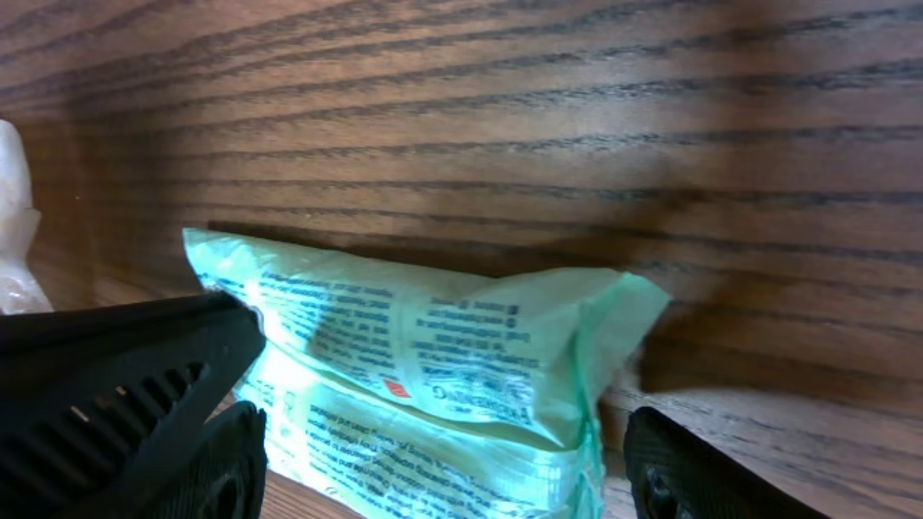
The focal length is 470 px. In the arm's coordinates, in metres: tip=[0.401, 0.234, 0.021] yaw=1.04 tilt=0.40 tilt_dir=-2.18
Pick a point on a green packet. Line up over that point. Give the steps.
Green packet: at (427, 379)
Spot straight below the gripper: (456, 429)
Gap right in the image ≈ -0.005 m
Gap up in the image ≈ 0.012 m
Image right, in the arm's axes = (cos(yaw), sin(yaw)) = (cos(1.04), sin(1.04)) = (0.506, 0.862)
Image up, in the arm's axes = (-sin(yaw), cos(yaw)) = (-0.862, 0.506)
Move = gap right × image right + gap up × image up = -0.005 × (0.506, 0.862) + 0.012 × (-0.862, 0.506) = (-0.013, 0.002) m
Target = tip + move = (0.401, 0.234) + (-0.013, 0.002) = (0.388, 0.236) m
Distance to move = √((-0.013)² + 0.002²) = 0.013 m
Already lined up (within 0.02 m)? 0.013 < 0.02, so yes
